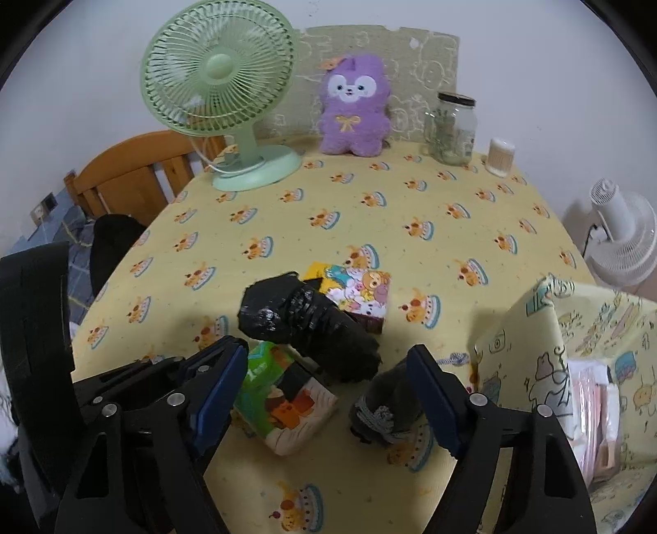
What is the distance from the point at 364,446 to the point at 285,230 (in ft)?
0.802

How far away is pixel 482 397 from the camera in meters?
0.070

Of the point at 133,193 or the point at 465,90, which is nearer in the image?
the point at 465,90

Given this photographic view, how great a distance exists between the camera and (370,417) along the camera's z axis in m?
0.124

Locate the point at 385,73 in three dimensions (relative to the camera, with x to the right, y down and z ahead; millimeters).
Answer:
(122, -429, 379)

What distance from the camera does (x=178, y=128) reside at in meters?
0.261

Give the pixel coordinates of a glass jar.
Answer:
(451, 127)

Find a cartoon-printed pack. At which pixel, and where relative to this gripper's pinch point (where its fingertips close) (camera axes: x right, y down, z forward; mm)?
[357,296], offset (23, -25, 66)

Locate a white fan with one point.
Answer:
[616,234]

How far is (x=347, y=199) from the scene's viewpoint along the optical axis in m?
0.335

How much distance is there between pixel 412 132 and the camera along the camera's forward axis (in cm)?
47.3

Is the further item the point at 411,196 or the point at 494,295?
the point at 411,196

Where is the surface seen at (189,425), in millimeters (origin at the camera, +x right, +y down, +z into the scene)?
(-42, 45, 61)

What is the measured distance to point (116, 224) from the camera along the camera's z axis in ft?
1.863

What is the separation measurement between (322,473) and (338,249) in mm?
211

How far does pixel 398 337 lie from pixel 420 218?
0.170 m

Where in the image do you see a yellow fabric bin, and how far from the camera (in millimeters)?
(529, 345), 96 millimeters

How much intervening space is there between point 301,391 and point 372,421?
5.1 centimetres

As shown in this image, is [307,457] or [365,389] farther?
[365,389]

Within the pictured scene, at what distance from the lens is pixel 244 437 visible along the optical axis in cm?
15.1

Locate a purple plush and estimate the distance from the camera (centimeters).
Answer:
(354, 107), 37.2 centimeters

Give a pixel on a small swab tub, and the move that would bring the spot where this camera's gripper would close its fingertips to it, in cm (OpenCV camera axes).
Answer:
(498,158), offset (33.3, -27.6, 23.4)

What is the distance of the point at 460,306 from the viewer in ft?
0.685
